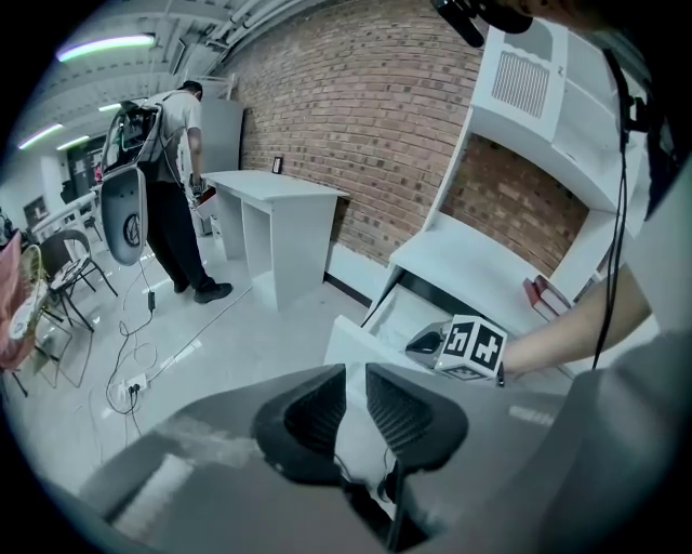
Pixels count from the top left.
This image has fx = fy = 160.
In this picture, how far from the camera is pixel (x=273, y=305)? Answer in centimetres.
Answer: About 102.3 centimetres.
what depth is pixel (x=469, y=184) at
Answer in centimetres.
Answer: Roughly 63.4 centimetres.
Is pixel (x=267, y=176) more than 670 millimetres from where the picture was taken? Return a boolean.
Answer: true
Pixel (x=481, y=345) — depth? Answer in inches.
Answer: Approximately 6.5 inches.
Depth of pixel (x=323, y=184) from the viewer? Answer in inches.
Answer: Roughly 42.0 inches from the viewpoint.
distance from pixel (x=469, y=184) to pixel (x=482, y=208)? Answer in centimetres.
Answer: Estimated: 13.5 centimetres.
